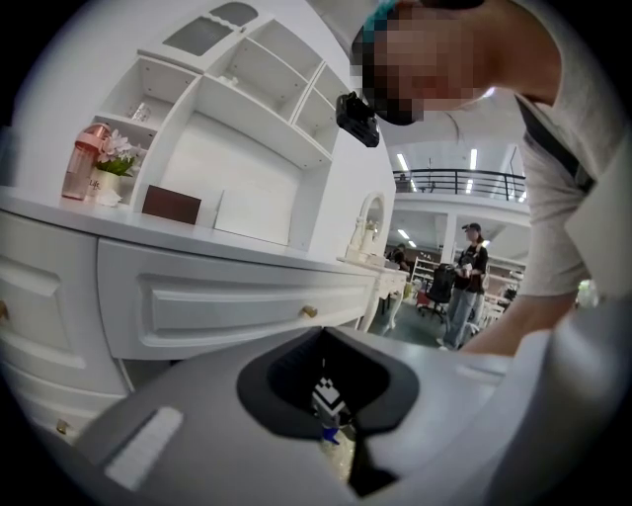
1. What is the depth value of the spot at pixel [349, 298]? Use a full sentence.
The spot at pixel [349, 298] has a depth from the camera of 380 mm.
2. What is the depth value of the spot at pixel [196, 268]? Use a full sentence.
The spot at pixel [196, 268] has a depth from the camera of 131 mm.
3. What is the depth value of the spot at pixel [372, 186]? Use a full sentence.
The spot at pixel [372, 186] has a depth from the camera of 1533 mm.
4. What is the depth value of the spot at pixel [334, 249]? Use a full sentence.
The spot at pixel [334, 249] has a depth from the camera of 1235 mm.
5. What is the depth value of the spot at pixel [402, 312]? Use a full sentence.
The spot at pixel [402, 312] has a depth from the camera of 2540 mm.
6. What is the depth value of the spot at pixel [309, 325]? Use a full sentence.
The spot at pixel [309, 325] has a depth from the camera of 285 mm.
